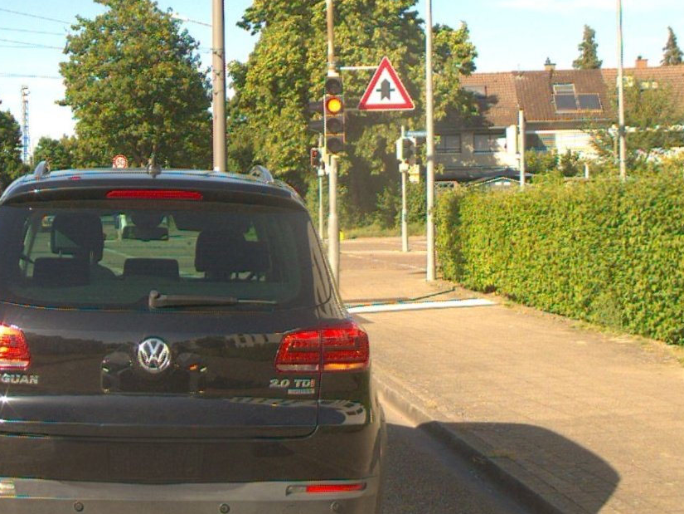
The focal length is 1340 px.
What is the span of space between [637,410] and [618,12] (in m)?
24.2

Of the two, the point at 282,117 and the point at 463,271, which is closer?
the point at 463,271

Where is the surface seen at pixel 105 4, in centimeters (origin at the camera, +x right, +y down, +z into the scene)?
(-1197, -1223, 6691)

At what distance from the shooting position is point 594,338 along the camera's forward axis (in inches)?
566

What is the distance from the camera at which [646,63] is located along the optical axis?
7887cm

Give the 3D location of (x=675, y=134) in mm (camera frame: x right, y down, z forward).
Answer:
(15214, -5378, 63889)

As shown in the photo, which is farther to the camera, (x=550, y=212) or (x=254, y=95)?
(x=254, y=95)

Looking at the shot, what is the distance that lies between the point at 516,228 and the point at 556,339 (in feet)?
15.9

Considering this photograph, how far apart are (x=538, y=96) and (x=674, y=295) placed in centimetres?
6344

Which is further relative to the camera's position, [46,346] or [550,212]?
[550,212]

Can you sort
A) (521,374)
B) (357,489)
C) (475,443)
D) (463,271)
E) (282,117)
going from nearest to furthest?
(357,489) → (475,443) → (521,374) → (463,271) → (282,117)

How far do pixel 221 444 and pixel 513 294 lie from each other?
16205 mm

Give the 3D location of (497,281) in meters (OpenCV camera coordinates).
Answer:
(2.32, 0.34, 20.74)

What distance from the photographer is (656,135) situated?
208 ft

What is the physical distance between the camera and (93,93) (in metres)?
65.9

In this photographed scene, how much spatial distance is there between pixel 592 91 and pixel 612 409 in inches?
2698

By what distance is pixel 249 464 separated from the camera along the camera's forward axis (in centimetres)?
479

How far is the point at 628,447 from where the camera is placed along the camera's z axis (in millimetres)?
8240

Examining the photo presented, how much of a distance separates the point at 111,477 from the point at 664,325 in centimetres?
1010

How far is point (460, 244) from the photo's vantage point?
2213cm

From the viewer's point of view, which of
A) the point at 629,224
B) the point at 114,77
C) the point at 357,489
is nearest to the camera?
the point at 357,489

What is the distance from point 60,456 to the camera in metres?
4.61

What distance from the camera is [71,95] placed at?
6658 cm
